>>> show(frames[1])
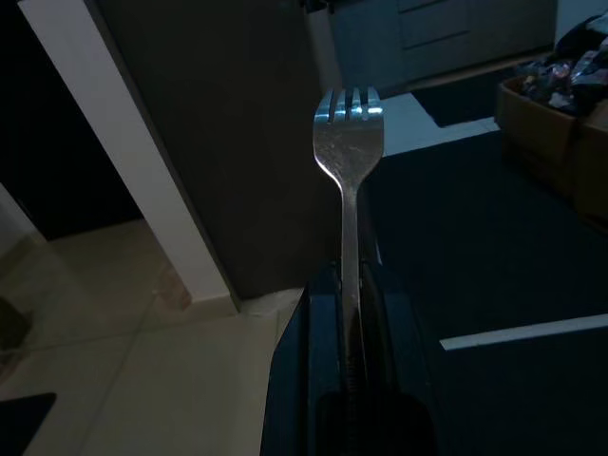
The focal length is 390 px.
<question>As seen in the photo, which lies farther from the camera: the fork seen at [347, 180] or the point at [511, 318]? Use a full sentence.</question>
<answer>As for the fork seen at [347, 180] and the point at [511, 318], the farther away is the point at [511, 318].</answer>
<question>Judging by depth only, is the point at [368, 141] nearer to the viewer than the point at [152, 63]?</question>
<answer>Yes.</answer>
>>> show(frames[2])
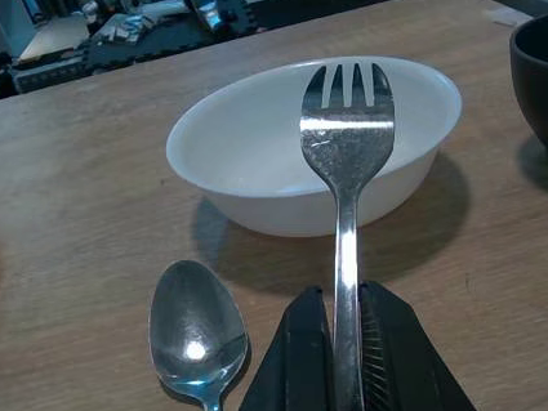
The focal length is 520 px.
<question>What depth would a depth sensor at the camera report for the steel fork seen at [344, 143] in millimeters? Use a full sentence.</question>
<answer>Seen from the camera, the steel fork seen at [344, 143] lies at a depth of 136 mm.</answer>
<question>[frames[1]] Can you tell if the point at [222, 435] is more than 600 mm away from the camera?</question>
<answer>Yes.</answer>
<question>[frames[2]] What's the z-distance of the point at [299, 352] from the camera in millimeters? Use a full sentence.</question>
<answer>The photo places the point at [299, 352] at a depth of 77 mm.</answer>
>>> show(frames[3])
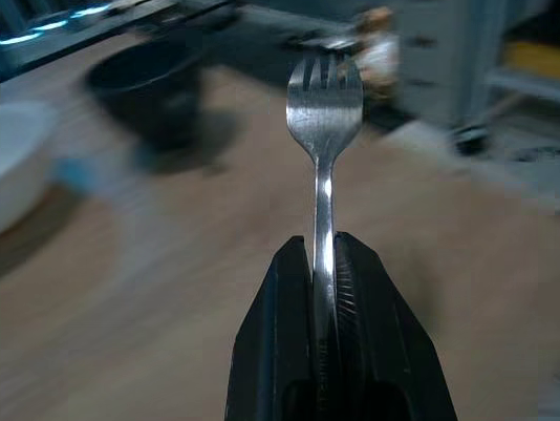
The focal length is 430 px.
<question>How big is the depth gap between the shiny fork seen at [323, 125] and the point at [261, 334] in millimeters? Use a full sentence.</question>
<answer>Subtracting the depth of the point at [261, 334] from that of the shiny fork seen at [323, 125] gives 62 mm.</answer>
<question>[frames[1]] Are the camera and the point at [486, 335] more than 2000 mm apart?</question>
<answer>No.</answer>
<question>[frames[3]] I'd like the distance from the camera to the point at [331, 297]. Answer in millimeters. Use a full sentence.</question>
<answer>The point at [331, 297] appears at a camera distance of 88 mm.</answer>
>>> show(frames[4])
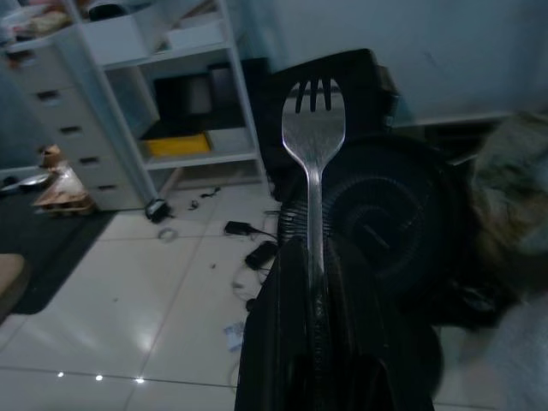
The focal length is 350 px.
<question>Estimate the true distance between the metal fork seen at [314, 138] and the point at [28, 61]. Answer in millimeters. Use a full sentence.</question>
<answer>A straight line from the metal fork seen at [314, 138] to the point at [28, 61] would be 1429 mm long.</answer>
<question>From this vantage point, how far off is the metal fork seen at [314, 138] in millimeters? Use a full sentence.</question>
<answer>By my estimate, the metal fork seen at [314, 138] is 127 mm from the camera.</answer>
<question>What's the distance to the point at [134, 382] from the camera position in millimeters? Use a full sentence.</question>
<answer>The scene depth at the point at [134, 382] is 947 mm.</answer>
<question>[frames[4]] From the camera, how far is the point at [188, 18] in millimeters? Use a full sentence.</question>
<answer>The estimated depth of the point at [188, 18] from the camera is 1135 mm.</answer>
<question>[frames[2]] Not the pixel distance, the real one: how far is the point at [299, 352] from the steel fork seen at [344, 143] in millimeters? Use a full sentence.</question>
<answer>The direct distance between the point at [299, 352] and the steel fork seen at [344, 143] works out to 71 mm.</answer>
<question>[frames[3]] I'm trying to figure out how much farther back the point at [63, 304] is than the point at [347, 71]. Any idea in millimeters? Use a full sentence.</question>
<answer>The depth gap between the point at [347, 71] and the farther point at [63, 304] is 78 mm.</answer>
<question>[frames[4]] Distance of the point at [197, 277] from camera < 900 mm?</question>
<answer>No.</answer>
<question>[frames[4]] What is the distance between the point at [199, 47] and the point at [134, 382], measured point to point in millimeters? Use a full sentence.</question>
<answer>In the real scene, the point at [199, 47] and the point at [134, 382] are separated by 1018 mm, point to point.</answer>
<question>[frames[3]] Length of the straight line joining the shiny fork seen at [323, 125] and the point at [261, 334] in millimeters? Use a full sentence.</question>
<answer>A string stretched from the shiny fork seen at [323, 125] to the point at [261, 334] would measure 79 mm.</answer>
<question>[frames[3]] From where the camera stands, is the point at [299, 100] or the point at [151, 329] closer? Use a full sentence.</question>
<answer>The point at [299, 100] and the point at [151, 329] differ in depth, and the closer of them is the point at [299, 100].</answer>
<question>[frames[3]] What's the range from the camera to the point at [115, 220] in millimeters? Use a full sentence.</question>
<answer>The distance from the camera to the point at [115, 220] is 265 mm.</answer>
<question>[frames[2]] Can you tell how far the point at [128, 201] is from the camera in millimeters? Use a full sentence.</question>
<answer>The depth of the point at [128, 201] is 312 mm.</answer>
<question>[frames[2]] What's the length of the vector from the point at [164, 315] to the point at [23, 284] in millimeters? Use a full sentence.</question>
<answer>A straight line from the point at [164, 315] to the point at [23, 284] would be 95 mm long.</answer>
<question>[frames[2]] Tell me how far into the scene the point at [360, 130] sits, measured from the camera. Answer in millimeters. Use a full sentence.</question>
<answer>The camera sees the point at [360, 130] at a depth of 138 mm.</answer>
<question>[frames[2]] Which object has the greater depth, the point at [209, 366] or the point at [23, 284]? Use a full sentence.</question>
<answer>Comparing the point at [209, 366] with the point at [23, 284], the object at greater depth is the point at [23, 284].</answer>
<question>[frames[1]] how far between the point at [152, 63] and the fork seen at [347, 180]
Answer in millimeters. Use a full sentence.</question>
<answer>The point at [152, 63] and the fork seen at [347, 180] sit about 905 mm from each other.</answer>
